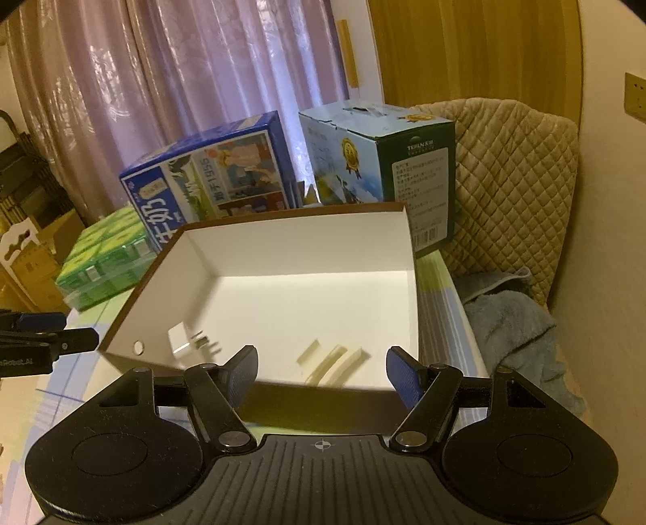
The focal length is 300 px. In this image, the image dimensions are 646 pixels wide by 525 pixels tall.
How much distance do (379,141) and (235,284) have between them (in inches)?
12.49

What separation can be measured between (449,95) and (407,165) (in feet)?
0.90

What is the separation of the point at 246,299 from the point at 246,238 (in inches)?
3.76

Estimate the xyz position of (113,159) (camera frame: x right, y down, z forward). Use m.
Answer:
(-1.140, -0.655, 1.260)

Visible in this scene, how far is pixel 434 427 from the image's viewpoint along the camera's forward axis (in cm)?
6.1

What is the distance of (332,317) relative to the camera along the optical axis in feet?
1.32

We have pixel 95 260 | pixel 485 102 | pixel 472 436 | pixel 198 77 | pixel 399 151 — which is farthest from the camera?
pixel 198 77

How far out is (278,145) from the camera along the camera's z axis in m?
0.40

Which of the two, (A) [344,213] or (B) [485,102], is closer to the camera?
(A) [344,213]

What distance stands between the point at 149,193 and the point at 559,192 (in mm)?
814

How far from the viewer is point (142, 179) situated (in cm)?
41.2

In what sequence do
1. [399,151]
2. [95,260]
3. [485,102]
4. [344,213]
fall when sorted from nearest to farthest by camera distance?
[399,151], [344,213], [485,102], [95,260]

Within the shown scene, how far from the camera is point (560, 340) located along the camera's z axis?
2.251 ft

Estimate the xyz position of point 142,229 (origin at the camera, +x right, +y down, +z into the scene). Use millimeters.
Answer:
(-355, -100, 516)

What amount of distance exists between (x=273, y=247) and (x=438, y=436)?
401 mm

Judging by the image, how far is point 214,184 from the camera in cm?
42.8

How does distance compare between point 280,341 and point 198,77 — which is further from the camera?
point 198,77

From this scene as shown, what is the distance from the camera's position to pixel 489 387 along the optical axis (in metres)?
0.08

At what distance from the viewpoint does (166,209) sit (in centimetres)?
45.6

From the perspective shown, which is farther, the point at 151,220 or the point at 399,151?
the point at 151,220

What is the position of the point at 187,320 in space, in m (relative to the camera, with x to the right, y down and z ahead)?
(-0.211, 0.064, 0.438)

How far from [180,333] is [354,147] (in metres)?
0.33

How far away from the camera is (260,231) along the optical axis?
421mm
